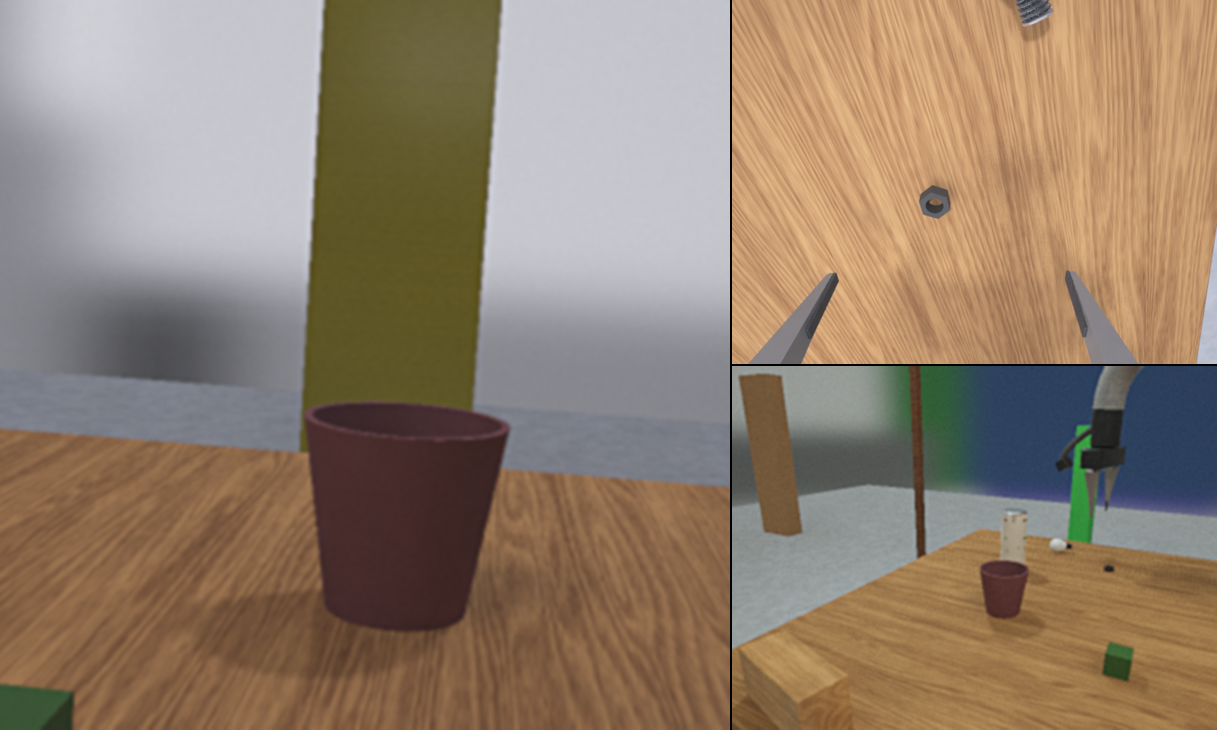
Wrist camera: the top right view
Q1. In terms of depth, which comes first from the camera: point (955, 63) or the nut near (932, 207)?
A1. Point (955, 63).

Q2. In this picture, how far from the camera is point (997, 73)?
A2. 7.9in.

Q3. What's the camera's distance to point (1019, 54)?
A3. 7.7in.

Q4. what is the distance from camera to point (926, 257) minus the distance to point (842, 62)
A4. 2.9in.

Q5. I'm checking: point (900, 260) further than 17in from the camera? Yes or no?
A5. No.

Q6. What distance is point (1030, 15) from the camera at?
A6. 6.6in.

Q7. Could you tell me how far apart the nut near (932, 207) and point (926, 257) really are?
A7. 2.0in.

